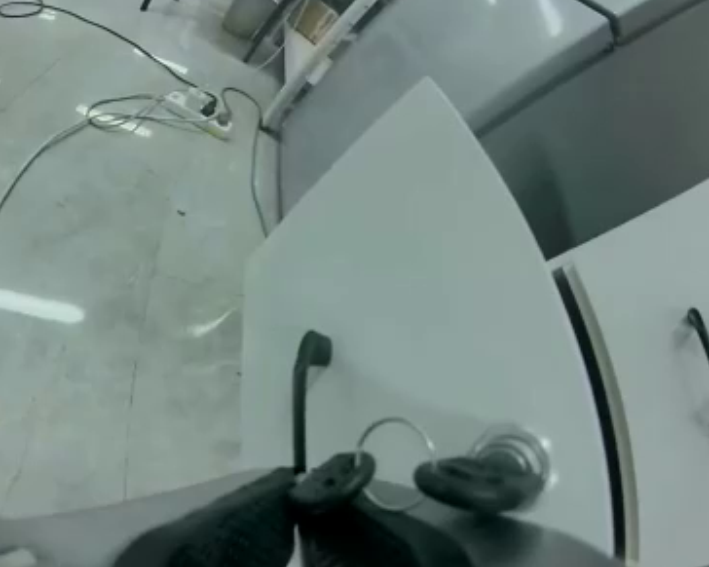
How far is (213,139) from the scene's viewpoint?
686 mm

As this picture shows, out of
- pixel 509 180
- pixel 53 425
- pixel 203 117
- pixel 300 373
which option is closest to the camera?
pixel 300 373

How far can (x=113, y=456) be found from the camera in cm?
26.5

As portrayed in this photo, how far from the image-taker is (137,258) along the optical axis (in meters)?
0.42

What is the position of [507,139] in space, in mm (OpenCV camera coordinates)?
(226, -212, 405)

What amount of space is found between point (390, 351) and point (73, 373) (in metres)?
0.43

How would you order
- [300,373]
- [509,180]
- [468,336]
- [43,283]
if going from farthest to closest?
[509,180] → [43,283] → [300,373] → [468,336]

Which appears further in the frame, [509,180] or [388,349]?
[509,180]

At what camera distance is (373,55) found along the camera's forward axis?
1.896 ft

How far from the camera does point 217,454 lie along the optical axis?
36.6 cm

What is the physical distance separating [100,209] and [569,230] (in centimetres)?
98.0

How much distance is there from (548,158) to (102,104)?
0.90 m

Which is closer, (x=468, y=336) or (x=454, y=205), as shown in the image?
(x=468, y=336)

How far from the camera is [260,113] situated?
90.0 centimetres

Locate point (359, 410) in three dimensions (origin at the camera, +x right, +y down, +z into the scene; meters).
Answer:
(0.003, 0.048, 0.106)

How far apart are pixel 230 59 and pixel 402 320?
1.33 meters

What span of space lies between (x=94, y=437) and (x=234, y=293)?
33.9cm

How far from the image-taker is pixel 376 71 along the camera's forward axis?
54.6 centimetres

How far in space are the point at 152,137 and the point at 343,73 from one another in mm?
473

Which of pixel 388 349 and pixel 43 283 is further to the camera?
pixel 43 283

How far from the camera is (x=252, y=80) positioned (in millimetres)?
983

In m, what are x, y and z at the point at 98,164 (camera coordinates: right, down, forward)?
(-0.477, -0.248, 0.429)

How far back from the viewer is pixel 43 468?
0.635 ft
